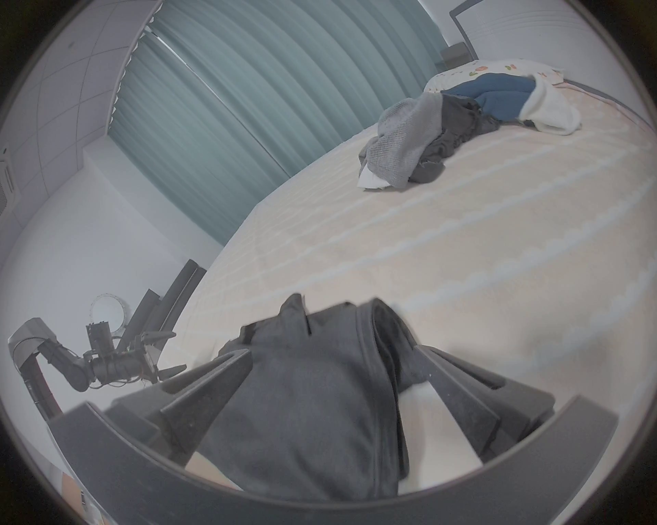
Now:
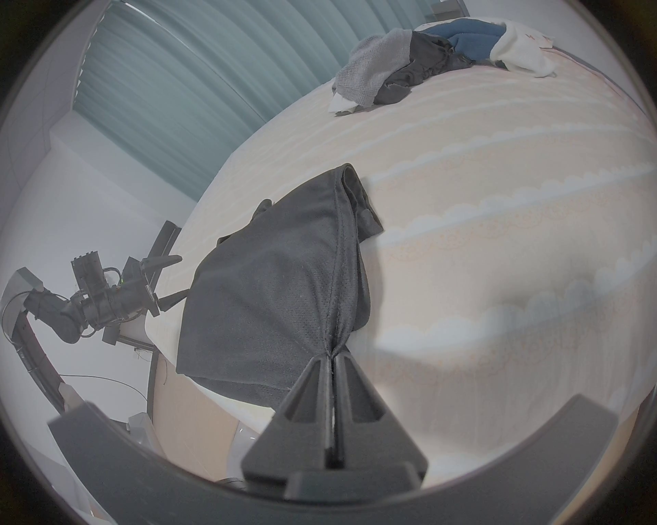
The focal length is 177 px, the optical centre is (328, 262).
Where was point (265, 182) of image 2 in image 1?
[293, 259]
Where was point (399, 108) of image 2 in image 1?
[437, 193]
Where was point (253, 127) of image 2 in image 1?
[276, 181]
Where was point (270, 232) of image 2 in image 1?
[305, 351]
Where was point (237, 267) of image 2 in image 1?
[268, 378]
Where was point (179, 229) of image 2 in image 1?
[201, 269]
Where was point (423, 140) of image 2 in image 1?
[471, 251]
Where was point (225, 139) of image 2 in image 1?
[251, 189]
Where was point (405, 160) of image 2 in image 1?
[453, 280]
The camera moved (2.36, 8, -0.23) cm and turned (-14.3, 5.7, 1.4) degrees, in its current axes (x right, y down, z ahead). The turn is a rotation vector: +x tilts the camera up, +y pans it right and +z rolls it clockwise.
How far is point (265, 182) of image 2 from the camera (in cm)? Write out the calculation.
Same point in image 1: (293, 259)
Lens distortion: too large to triangulate
Depth by eye ~ 33.9 cm
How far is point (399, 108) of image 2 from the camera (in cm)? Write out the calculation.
Same point in image 1: (437, 193)
Lens distortion: too large to triangulate
Depth by eye ~ 21.1 cm
